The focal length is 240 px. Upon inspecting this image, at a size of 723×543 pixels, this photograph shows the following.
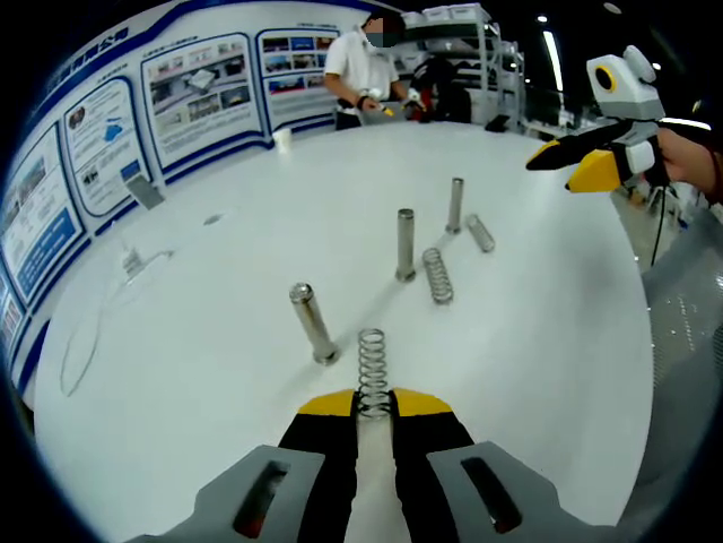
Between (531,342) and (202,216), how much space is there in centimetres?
52.4

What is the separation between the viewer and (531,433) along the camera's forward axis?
88mm

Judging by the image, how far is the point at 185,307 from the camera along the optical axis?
7.50 inches

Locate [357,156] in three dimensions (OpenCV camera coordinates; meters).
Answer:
(-0.026, -0.299, 0.540)

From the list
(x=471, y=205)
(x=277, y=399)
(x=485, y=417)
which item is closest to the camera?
(x=485, y=417)

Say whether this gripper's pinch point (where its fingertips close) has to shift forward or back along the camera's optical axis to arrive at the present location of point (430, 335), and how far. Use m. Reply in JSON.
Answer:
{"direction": "forward", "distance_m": 0.035}

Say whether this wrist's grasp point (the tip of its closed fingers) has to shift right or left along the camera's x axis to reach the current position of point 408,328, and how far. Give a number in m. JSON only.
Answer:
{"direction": "right", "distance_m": 0.024}

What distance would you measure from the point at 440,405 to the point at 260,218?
0.326 metres

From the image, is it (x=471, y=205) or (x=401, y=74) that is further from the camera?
(x=401, y=74)

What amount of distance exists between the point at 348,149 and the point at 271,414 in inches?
26.68

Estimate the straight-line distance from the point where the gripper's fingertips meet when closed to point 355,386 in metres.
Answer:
0.018

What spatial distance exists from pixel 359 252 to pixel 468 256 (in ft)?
0.336

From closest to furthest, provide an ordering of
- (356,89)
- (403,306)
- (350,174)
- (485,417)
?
(485,417) → (403,306) → (350,174) → (356,89)

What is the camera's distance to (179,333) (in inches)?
6.49

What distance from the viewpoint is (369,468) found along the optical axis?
91 millimetres

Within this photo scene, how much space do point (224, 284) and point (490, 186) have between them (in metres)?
0.408

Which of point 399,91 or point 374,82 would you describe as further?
point 399,91

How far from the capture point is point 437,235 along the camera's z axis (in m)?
0.237

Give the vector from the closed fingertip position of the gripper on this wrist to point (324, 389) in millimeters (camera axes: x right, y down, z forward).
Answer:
(-29, 7, 13)

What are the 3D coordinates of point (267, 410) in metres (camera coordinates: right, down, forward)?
(-0.060, 0.079, 0.118)

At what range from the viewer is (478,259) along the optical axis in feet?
0.669

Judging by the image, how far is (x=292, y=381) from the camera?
0.436ft

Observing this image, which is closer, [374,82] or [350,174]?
[350,174]

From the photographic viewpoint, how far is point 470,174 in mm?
389

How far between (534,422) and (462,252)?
0.525ft

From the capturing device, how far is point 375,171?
0.423 meters

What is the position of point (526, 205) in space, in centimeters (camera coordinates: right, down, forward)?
(23.6, -10.7, 28.8)
